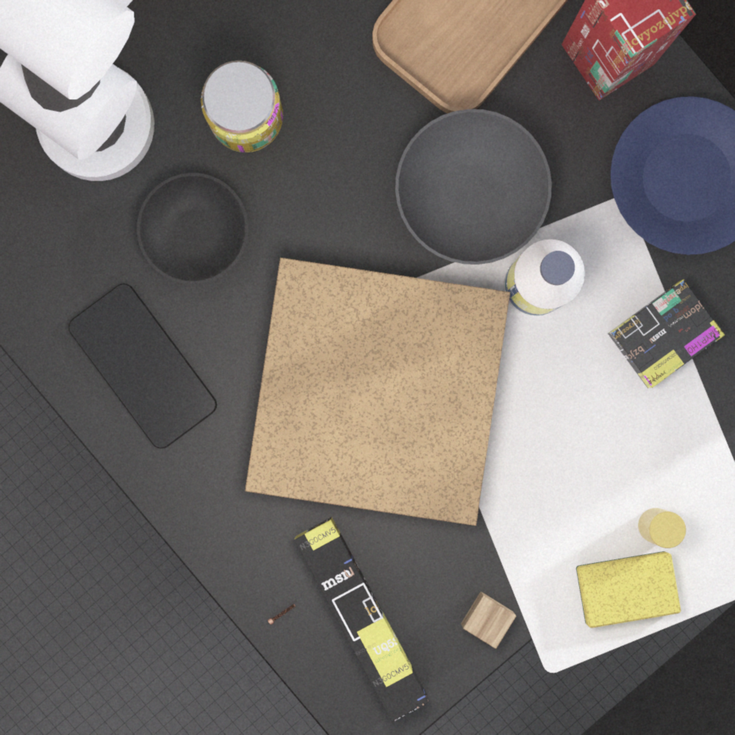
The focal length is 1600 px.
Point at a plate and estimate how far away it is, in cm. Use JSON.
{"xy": [678, 175], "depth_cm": 160.9}
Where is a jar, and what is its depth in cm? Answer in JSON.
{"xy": [242, 106], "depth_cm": 151.3}
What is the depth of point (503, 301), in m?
1.537
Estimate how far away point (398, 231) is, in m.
1.611
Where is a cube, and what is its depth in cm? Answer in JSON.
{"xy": [488, 619], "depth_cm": 156.2}
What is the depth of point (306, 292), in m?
1.537
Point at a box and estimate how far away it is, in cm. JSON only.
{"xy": [666, 334], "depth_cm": 158.0}
